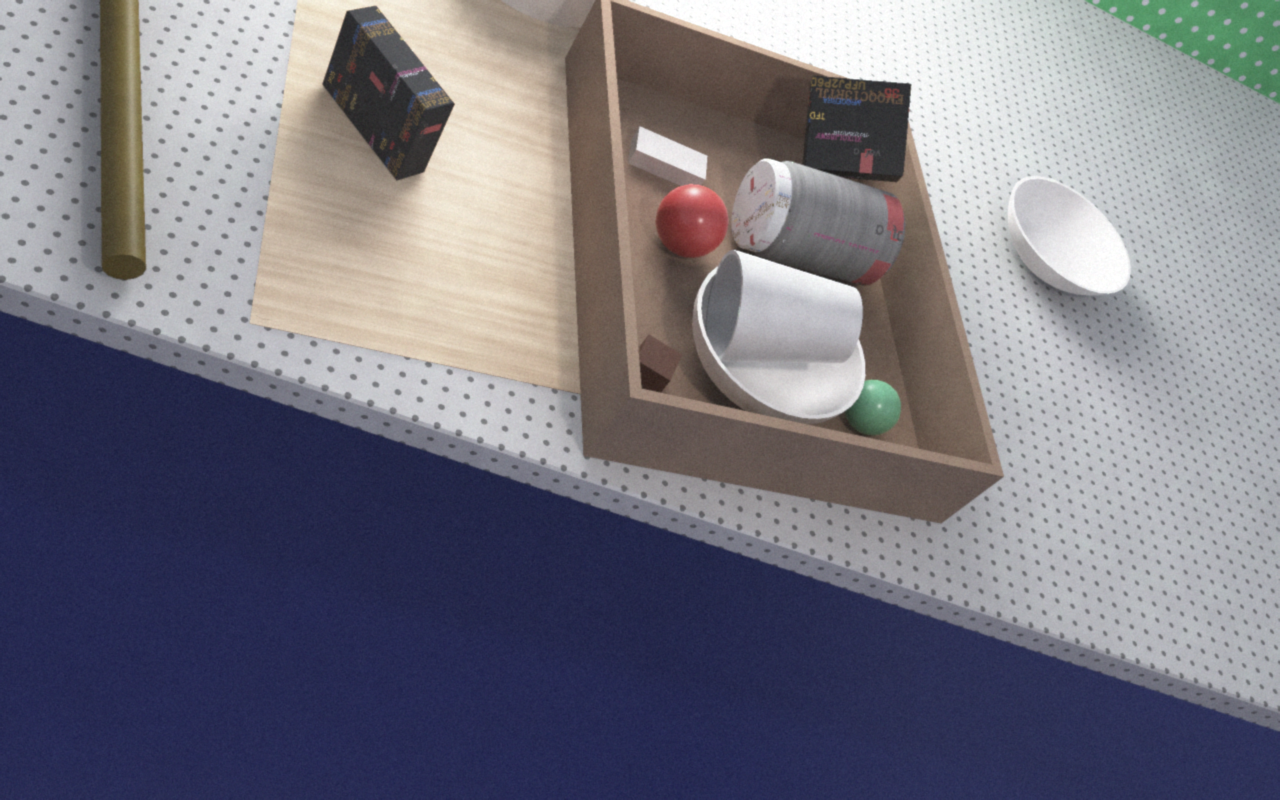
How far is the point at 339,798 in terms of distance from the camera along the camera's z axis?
1.237 meters

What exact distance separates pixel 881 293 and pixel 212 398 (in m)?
0.794

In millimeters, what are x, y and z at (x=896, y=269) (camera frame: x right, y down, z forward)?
(220, -112, 1050)

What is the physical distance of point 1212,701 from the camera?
994 millimetres

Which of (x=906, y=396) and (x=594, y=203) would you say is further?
(x=906, y=396)

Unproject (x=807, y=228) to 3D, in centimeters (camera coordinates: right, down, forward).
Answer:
(13.2, -13.5, 96.2)

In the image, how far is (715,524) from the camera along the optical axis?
848 millimetres

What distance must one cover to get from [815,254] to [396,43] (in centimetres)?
36.0

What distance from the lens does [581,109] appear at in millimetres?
979

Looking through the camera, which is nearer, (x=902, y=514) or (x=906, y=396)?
(x=902, y=514)

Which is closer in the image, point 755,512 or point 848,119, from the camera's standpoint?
point 755,512

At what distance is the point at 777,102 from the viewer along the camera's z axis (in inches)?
43.13

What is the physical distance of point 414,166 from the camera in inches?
34.86

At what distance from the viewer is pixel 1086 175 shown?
1.339 meters

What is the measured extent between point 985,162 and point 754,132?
296 mm

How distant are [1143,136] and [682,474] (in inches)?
35.41

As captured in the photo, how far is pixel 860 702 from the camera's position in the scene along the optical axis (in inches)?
62.56
